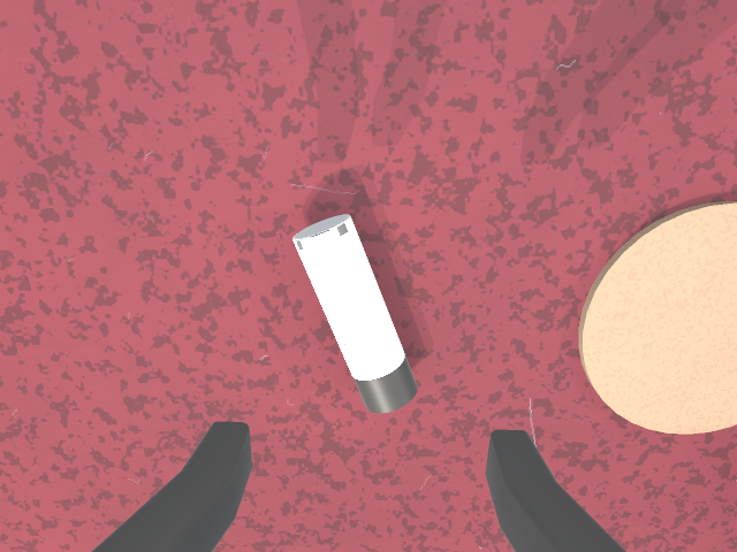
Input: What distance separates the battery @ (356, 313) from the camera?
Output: 17.0cm from the camera.
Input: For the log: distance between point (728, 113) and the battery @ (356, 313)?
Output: Straight line: 14.0cm.
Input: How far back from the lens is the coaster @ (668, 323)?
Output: About 19.0cm.
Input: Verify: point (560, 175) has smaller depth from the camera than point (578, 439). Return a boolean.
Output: True
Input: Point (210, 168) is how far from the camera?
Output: Looks like 17.5cm.
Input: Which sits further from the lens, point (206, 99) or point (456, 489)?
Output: Point (456, 489) is farther.
